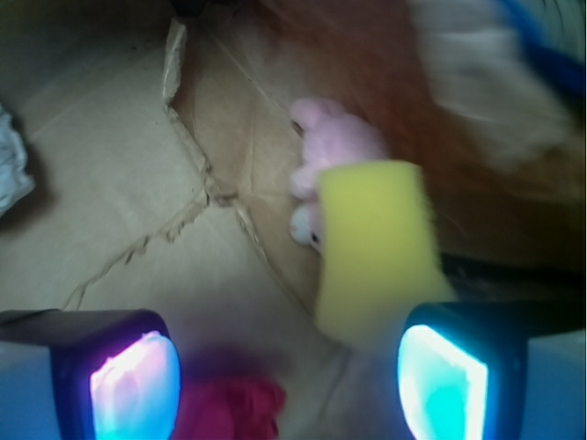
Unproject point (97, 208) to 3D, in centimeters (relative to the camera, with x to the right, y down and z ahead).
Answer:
(-7.2, -0.6, 11.8)

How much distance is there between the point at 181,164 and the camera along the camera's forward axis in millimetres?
128

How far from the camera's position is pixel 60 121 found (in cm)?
11.7

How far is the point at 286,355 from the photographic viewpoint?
0.431 feet

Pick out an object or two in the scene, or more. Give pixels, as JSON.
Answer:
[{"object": "green sponge", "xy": [376, 252]}]

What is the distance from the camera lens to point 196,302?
12.4 centimetres

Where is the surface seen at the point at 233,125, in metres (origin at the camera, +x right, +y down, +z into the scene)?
(-0.020, -0.044, 0.134)

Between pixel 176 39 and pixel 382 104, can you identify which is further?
pixel 382 104

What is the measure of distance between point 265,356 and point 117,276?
69 millimetres

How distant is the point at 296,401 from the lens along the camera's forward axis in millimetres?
130

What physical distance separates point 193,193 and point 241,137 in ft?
0.109

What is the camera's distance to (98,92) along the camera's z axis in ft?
0.402

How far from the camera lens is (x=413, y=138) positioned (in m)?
0.128

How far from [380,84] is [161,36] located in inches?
3.95

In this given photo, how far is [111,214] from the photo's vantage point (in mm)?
119

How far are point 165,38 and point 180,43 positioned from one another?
3.7 centimetres
